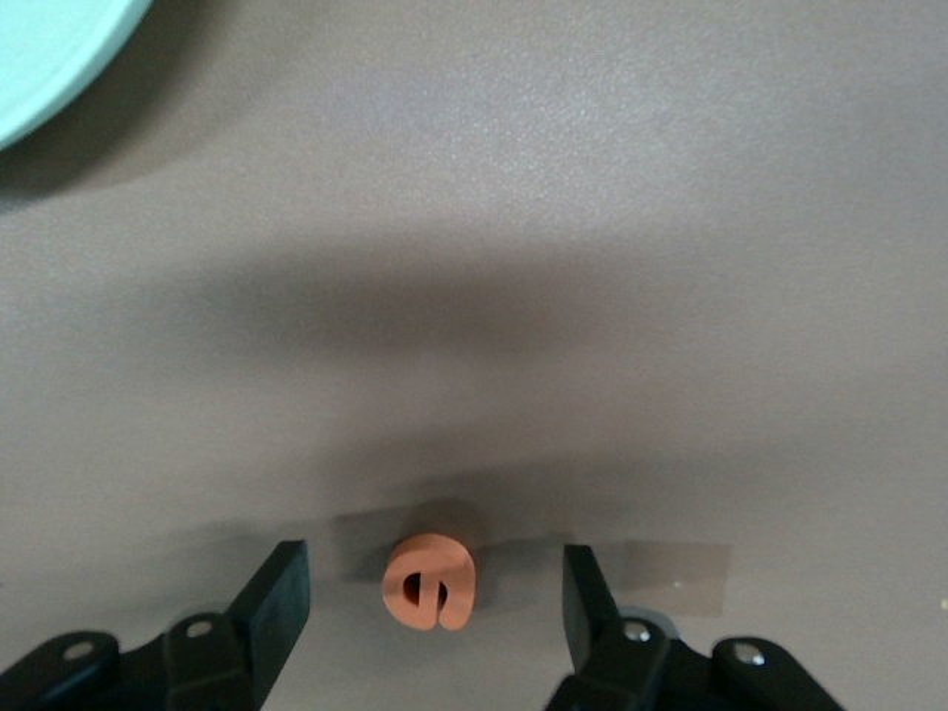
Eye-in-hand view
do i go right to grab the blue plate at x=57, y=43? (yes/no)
no
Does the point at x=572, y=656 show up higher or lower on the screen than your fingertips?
lower
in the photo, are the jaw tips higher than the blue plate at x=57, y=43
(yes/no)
no
